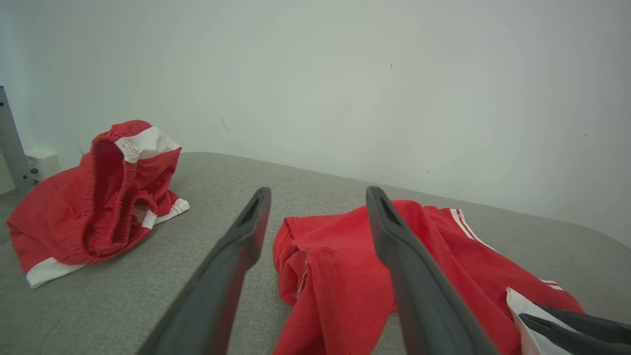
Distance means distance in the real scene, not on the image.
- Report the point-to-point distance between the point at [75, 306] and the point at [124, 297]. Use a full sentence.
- The direct distance between the point at [75, 306] and the point at [124, 297] works out to 3.6 centimeters.
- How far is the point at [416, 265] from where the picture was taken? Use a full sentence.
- The point at [416, 265] appears at a camera distance of 6.8 centimeters.
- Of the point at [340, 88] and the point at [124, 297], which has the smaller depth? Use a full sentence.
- The nearer to the camera, of the point at [340, 88] and the point at [124, 297], is the point at [124, 297].
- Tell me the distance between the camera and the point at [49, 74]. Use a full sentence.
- The z-distance from the camera to the point at [49, 74] is 57.6 centimeters.
